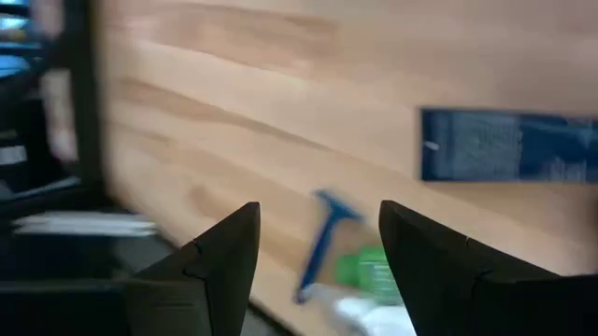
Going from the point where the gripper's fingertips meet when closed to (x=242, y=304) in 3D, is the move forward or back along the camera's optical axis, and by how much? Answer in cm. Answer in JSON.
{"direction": "back", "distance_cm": 2.5}

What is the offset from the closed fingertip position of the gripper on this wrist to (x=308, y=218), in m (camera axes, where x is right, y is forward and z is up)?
(-0.002, 0.146, -0.025)

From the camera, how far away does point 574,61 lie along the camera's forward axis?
0.143 metres

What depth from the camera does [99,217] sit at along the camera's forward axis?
0.410 meters

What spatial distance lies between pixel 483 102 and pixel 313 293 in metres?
0.201

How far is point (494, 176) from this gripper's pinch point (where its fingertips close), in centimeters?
10.5

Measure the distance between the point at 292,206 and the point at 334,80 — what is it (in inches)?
4.34

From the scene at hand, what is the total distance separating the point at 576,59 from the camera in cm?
14.2

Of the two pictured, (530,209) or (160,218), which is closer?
(530,209)

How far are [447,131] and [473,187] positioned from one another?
0.038 meters

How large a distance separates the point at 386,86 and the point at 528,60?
74 mm

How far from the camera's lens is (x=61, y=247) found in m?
0.398

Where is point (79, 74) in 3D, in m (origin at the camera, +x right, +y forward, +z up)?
(-0.284, 0.392, 0.121)

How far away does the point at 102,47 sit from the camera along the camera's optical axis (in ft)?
1.284

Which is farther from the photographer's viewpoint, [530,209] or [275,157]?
[275,157]

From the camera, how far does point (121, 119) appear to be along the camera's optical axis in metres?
0.402

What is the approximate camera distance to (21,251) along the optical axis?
0.366 metres

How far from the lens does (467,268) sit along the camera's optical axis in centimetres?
6.2

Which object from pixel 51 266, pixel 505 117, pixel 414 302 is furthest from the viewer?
pixel 51 266

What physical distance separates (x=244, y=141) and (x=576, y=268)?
242mm

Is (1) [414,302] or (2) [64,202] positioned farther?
(2) [64,202]

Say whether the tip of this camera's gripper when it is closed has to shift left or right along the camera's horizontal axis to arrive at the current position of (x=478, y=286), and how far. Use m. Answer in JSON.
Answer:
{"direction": "right", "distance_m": 0.024}

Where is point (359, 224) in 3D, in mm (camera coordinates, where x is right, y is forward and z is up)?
(46, 228, -43)

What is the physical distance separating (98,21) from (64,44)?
1.92 inches

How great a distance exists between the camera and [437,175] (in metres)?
0.182

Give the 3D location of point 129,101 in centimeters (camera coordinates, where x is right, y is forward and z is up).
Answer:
(-21.3, 38.1, 8.3)

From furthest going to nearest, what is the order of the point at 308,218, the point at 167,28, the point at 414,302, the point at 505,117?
the point at 167,28 → the point at 308,218 → the point at 505,117 → the point at 414,302
